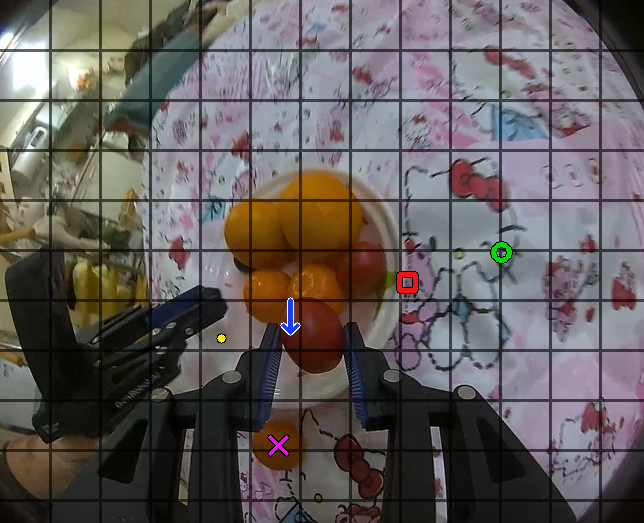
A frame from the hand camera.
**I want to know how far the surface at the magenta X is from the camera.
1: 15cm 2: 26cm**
1

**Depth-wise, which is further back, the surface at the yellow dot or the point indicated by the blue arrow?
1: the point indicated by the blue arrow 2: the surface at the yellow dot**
2

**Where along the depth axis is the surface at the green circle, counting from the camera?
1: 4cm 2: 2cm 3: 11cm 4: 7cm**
3

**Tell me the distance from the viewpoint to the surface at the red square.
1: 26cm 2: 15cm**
2

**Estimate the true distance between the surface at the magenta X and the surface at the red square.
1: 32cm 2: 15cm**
2

